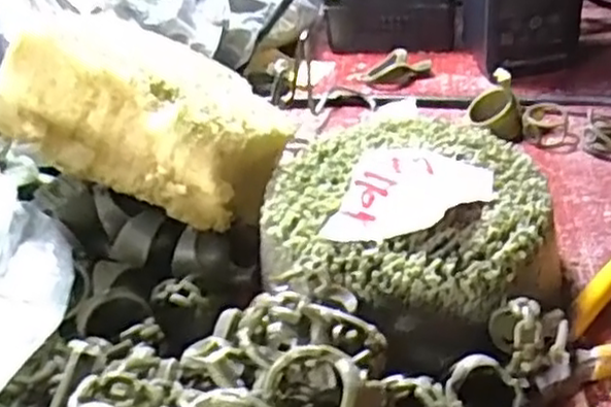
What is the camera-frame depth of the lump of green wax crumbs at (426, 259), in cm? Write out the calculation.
Edge pixels: (260, 216), (553, 216)
Actual span parallel to the image plane ≈ 10.7 cm
Span in the image = 553 - 260 = 293 px
Focal length ≈ 750 px
Depth = focal length × actual span / span in the image = 750 × 10.7 / 293 = 27.4 cm
